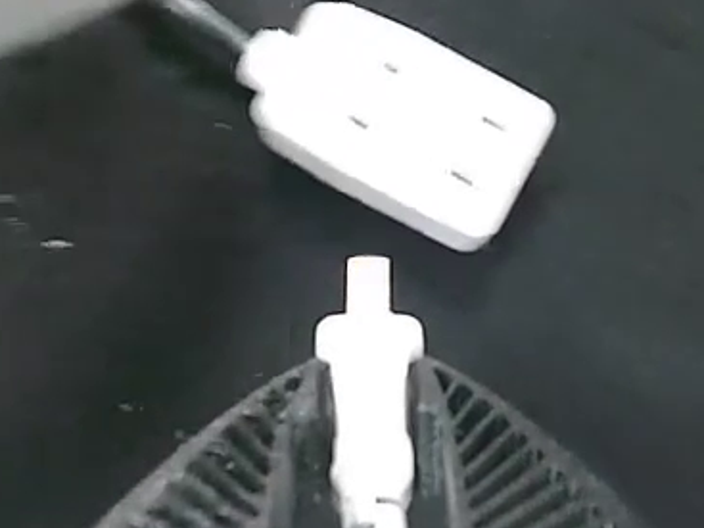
Can you see whether pixel column 48, row 384 or the white two-prong plug seen at column 367, row 402 is farther from the camera? pixel column 48, row 384
Between the flat white outlet socket seen at column 399, row 120 and the white two-prong plug seen at column 367, row 402, how far is it, in mm? 55 millimetres
Find the depth of pixel column 137, row 294. I need it in mm. 175 millimetres
In this photo, does the flat white outlet socket seen at column 399, row 120 lie less than 400 millimetres from the point the shot was taken from? yes
Quick one: depth of pixel column 626, row 312, in mm? 167 millimetres
distance from camera to pixel column 48, row 356, in mm? 174 millimetres
What's the camera's distance to pixel column 526, row 260, in mm? 170 millimetres
Camera-to-pixel column 676, row 446 range, in mm? 163 millimetres
